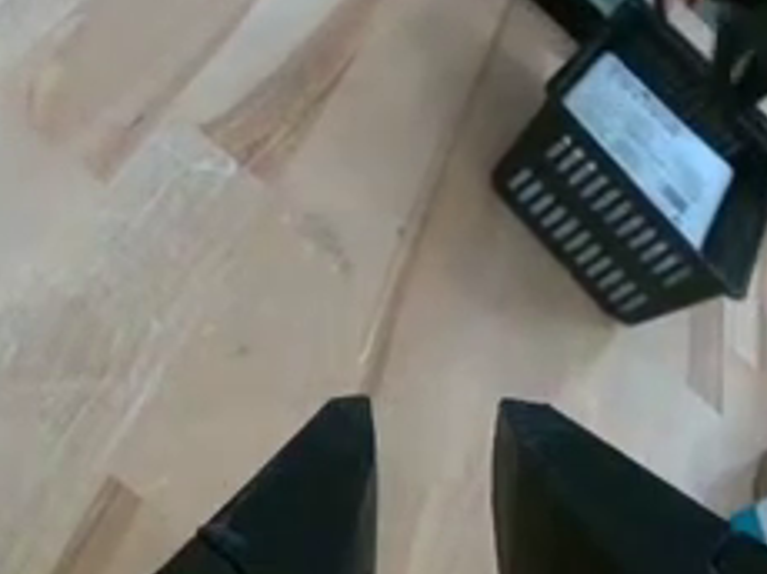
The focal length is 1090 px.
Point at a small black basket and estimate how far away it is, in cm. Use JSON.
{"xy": [568, 178], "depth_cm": 43.6}
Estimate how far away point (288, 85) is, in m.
0.41
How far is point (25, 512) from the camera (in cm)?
24.8
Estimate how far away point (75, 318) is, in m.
0.29
